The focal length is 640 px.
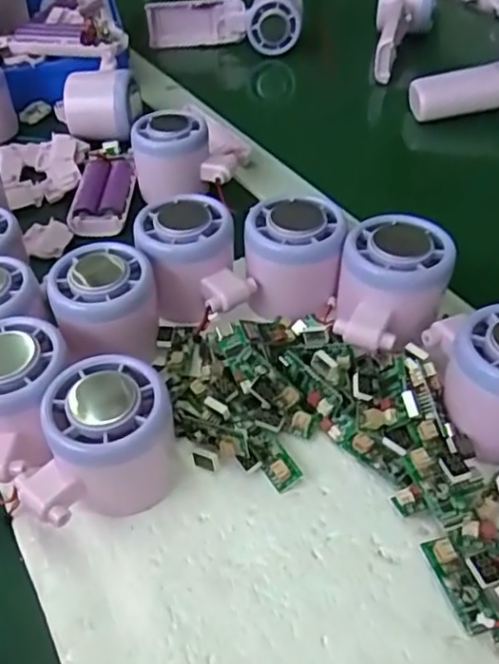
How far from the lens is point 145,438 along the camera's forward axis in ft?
0.850

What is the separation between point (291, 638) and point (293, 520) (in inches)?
2.12

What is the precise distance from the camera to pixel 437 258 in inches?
13.42

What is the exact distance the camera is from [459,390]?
1.004ft

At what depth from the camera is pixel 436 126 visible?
1.963 ft

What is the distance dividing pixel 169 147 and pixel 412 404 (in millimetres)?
264

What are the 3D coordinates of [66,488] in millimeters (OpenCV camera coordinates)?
(-78, 67, 264)

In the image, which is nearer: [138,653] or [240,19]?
[138,653]

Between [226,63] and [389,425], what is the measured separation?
0.546m

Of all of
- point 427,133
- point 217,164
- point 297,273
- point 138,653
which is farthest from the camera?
point 427,133

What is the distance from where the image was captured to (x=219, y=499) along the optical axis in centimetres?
29.8

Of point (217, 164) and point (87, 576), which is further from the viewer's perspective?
point (217, 164)

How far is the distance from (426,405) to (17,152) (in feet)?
1.348

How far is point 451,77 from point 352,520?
42.7 cm

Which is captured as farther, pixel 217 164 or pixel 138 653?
pixel 217 164

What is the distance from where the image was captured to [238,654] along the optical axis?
245 millimetres

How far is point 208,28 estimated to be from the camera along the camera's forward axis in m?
0.703

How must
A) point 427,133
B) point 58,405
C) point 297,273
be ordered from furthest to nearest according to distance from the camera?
point 427,133
point 297,273
point 58,405

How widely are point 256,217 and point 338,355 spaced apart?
0.093 m

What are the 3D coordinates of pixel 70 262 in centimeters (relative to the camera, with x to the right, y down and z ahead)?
(-9.5, -3.6, 33.5)

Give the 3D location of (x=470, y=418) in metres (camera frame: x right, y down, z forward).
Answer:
(0.100, 0.040, 0.302)

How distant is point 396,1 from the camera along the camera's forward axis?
662 millimetres

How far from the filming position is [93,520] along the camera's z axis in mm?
290
